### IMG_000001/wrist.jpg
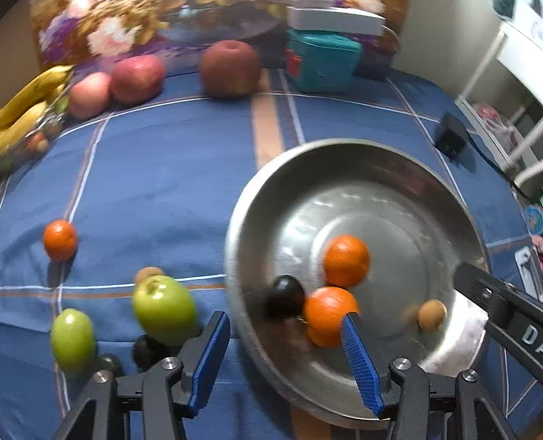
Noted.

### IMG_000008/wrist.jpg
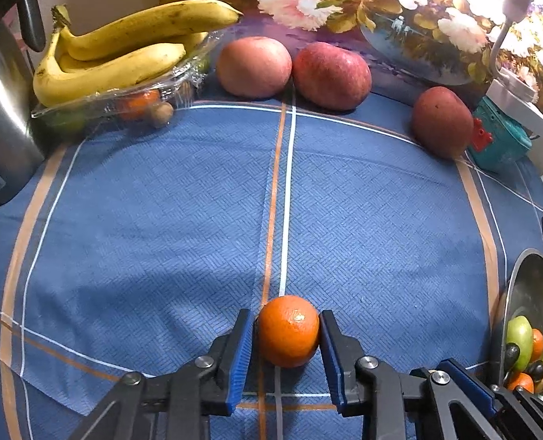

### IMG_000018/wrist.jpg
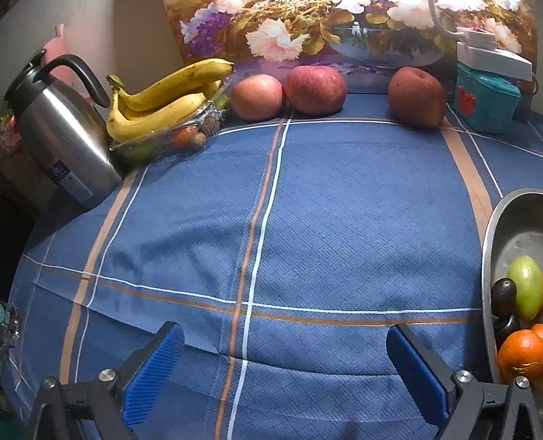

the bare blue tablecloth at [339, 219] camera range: 198 millimeters
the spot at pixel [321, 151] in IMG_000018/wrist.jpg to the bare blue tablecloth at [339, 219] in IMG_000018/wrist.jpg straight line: 90 millimeters
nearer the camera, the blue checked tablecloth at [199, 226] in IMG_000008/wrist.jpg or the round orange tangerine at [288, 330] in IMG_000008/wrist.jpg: The round orange tangerine
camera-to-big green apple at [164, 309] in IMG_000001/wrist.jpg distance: 119 millimeters
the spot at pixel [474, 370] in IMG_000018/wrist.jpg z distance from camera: 99 millimeters
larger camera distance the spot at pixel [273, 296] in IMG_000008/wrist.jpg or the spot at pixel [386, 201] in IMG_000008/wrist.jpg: The spot at pixel [386, 201] in IMG_000008/wrist.jpg
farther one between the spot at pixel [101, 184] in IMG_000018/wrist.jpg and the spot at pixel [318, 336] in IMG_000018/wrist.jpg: The spot at pixel [101, 184] in IMG_000018/wrist.jpg
